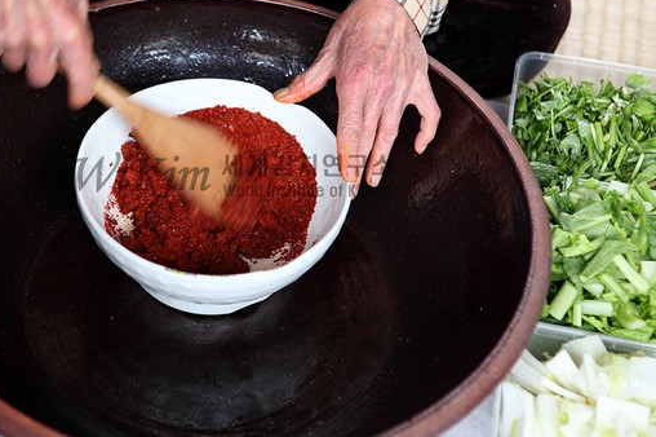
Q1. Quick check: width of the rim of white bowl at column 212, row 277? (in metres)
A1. 0.215

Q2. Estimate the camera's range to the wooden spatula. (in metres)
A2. 1.042

